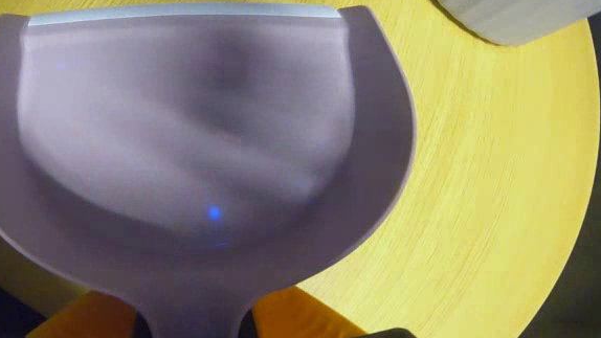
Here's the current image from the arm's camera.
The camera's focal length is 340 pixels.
Seen from the camera, the dustpan near (191, 124) lies at a depth of 0.16 m.
The depth at the spot at pixel (274, 98) is 0.17 m.
Of the pair the spot at pixel (118, 195) and the spot at pixel (439, 15), the one farther out is the spot at pixel (439, 15).
Looking through the camera, the spot at pixel (280, 77) is about 0.17 m away.
Judging by eye, the spot at pixel (63, 60) is 0.13 m from the camera.
The estimated depth of the spot at pixel (63, 107) from the camera is 0.13 m.
